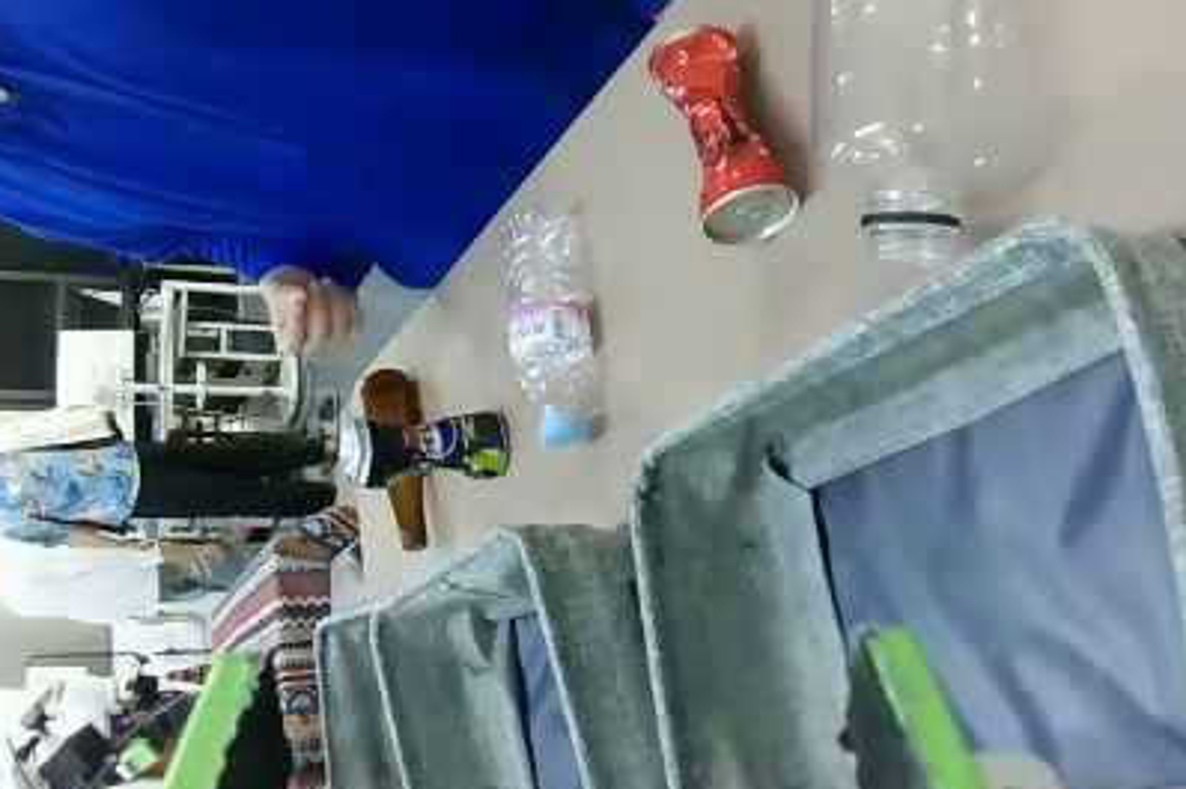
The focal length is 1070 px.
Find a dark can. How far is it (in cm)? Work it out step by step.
Pixel: (469, 445)
Edge pixels: (340, 454), (507, 445)
Size in pixels = √((507 - 340)² + (454 - 445)²) = 167 px
Real size ≈ 13.4 cm
Depth = focal length · real size / size in pixels = 1070 · 13.4 / 167 = 85.9 cm
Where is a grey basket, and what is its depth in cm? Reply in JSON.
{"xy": [788, 483], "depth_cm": 51.9}
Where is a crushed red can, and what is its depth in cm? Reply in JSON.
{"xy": [746, 200], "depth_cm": 53.0}
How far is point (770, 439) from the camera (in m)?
0.51
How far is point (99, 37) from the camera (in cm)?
76.4
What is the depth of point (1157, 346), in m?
0.27
